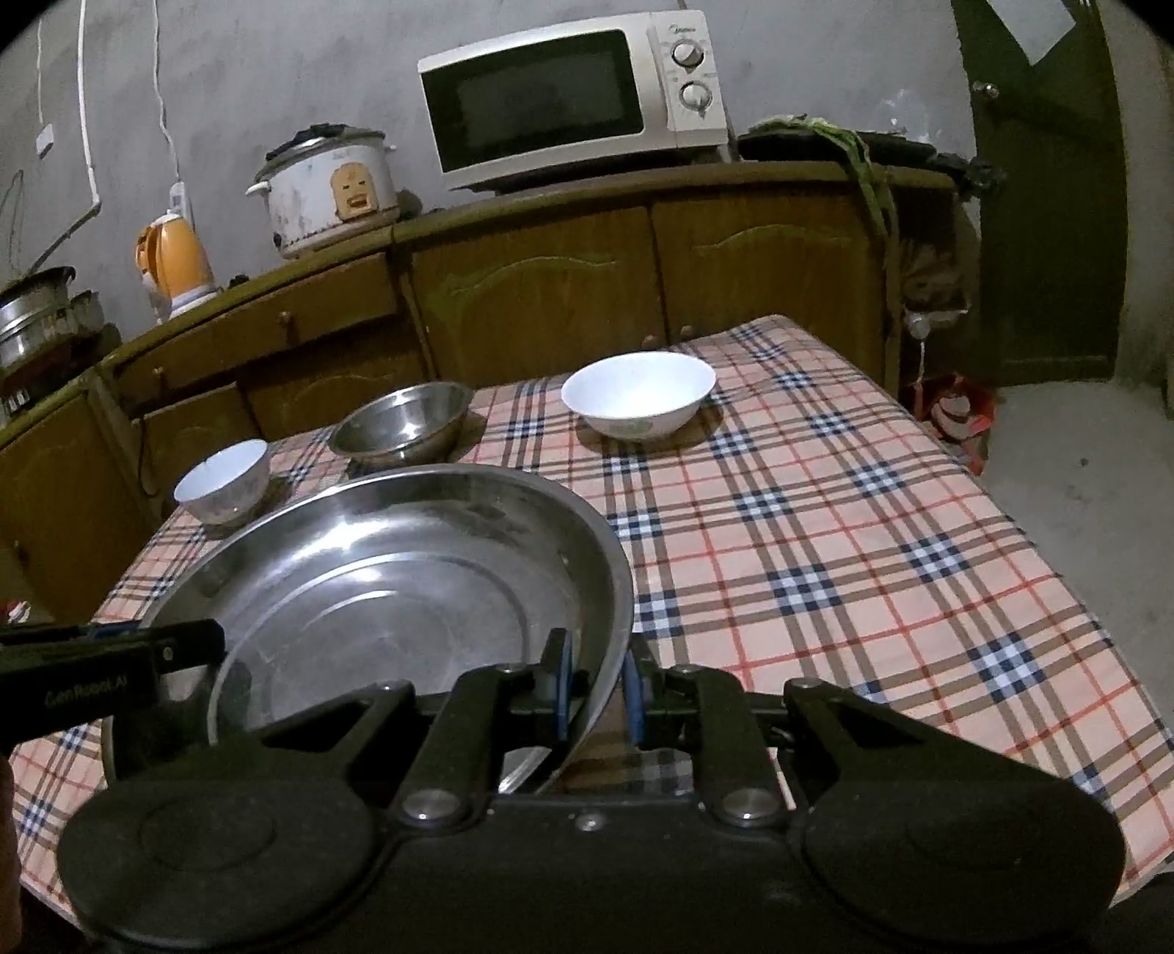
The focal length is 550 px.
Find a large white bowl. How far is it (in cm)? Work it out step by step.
Location: (642, 395)
Edge pixels: (561, 396), (704, 396)
Size in pixels = 704 - 561 = 143 px
True size ≈ 13.9 cm
Depth = focal length × true size / size in pixels = 550 × 13.9 / 143 = 53.5 cm
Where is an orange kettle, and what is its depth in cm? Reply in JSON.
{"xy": [169, 253], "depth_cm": 78.7}
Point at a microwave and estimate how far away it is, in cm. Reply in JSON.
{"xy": [585, 94], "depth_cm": 65.3}
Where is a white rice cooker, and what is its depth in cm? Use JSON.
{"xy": [323, 183], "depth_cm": 78.1}
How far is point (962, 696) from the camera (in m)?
0.230
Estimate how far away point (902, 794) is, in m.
0.050
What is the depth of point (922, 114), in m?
0.777
